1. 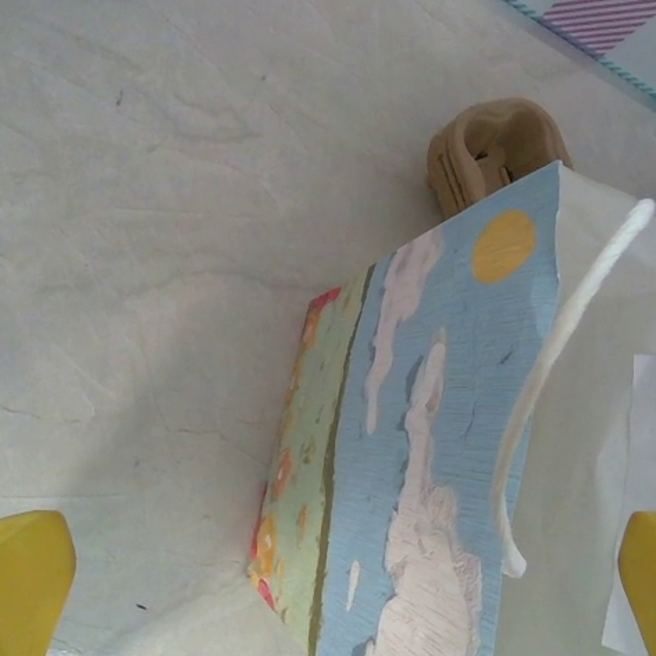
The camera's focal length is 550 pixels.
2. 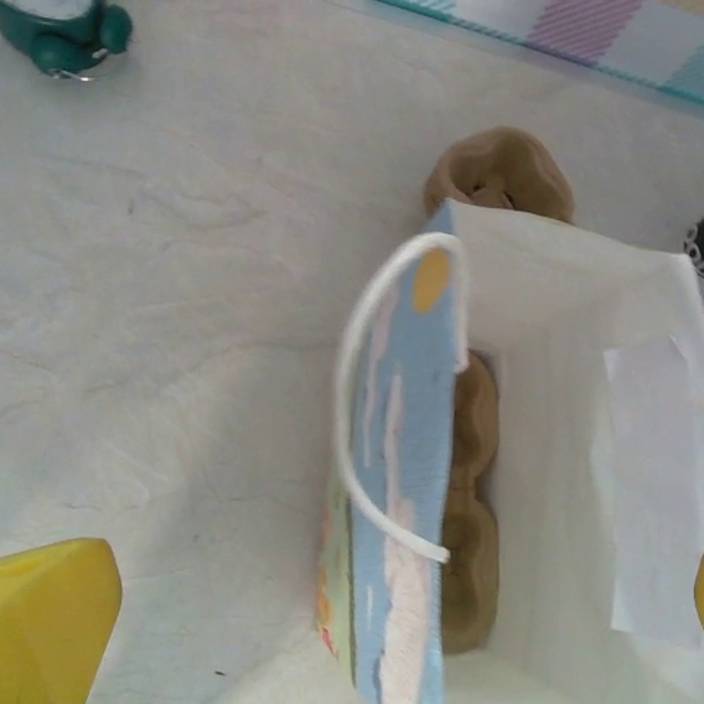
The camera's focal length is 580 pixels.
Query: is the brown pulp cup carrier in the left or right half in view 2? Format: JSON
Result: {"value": "right"}
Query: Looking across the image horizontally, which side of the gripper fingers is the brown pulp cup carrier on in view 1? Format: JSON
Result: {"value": "right"}
